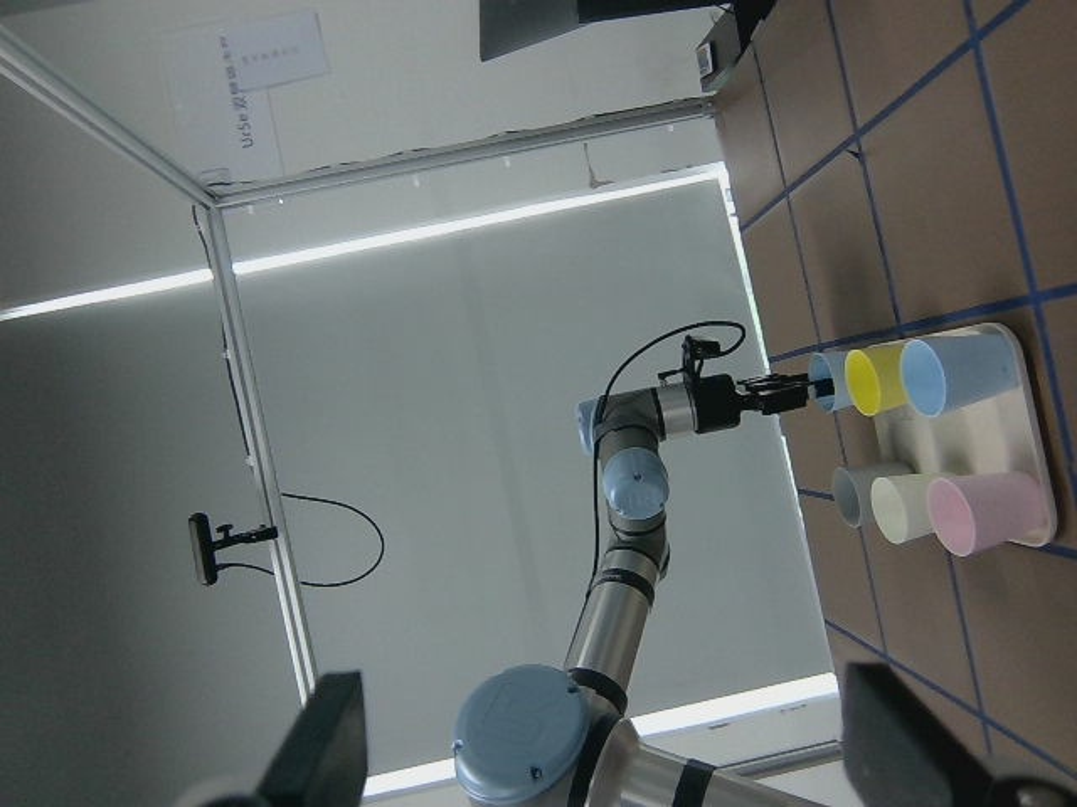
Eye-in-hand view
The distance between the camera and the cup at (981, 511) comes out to 72.2 centimetres.
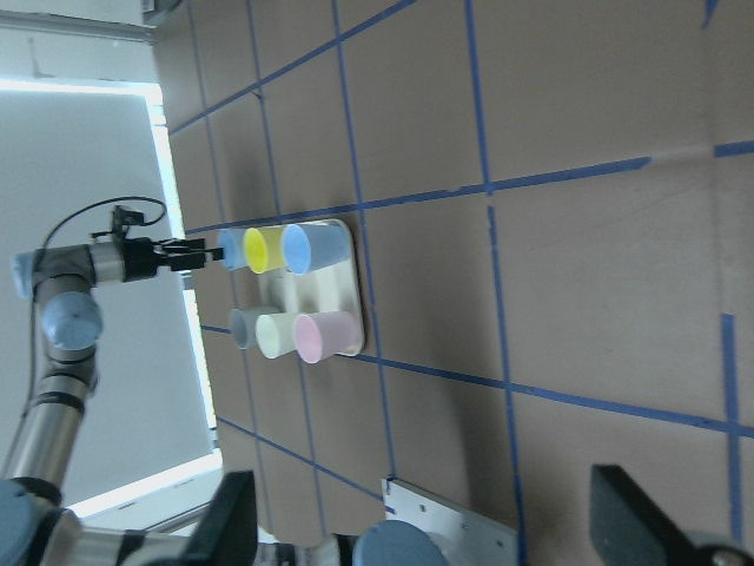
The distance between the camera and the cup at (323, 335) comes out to 81.6 centimetres.
